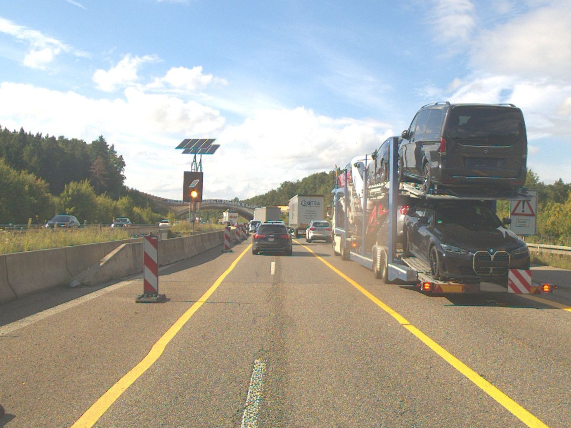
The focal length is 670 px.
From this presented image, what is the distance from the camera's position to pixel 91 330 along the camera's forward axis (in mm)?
9357

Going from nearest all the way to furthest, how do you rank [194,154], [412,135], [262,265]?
[412,135] < [262,265] < [194,154]

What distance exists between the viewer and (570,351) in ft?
26.4

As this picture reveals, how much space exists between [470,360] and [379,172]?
12.3m

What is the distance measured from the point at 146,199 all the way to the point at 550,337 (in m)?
7.56

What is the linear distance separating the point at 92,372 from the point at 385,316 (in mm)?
5607

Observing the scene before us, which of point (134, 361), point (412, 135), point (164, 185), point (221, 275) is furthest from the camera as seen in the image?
point (221, 275)

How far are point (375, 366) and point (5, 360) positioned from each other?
3.80 m

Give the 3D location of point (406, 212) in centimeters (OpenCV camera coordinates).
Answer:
(315, -3, 1730)

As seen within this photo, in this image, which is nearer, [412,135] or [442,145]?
[442,145]

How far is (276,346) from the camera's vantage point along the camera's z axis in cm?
819

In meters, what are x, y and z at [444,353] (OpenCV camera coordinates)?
(1.88, 1.57, 7.86)

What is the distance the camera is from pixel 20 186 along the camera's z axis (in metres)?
69.8

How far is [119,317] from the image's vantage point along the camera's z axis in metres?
10.6

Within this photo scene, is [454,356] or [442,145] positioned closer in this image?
[454,356]

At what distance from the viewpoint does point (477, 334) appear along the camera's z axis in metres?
9.04

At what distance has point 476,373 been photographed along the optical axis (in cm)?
686

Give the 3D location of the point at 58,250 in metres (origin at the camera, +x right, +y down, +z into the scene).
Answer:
(-5.26, 0.81, 15.47)

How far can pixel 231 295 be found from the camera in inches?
539

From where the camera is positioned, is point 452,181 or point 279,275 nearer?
point 452,181

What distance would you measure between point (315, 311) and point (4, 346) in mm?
7149

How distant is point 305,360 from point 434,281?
6.22m

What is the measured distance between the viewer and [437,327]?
9.94 metres
